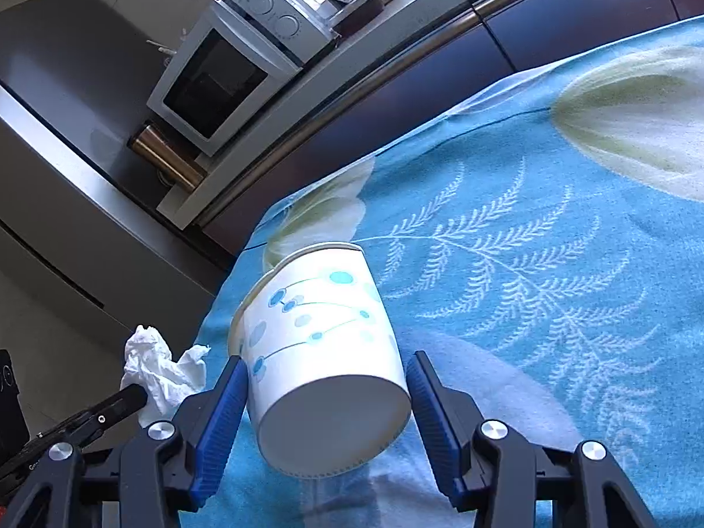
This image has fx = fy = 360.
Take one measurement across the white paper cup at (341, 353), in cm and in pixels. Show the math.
Physical size ≈ 5.1 cm
Opposite edges: (249, 383), (395, 337)
Size in pixels = √((395 - 249)² + (383 - 337)²) = 153 px
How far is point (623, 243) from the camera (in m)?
0.110
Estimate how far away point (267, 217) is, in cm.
46.3
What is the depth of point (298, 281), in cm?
14.0
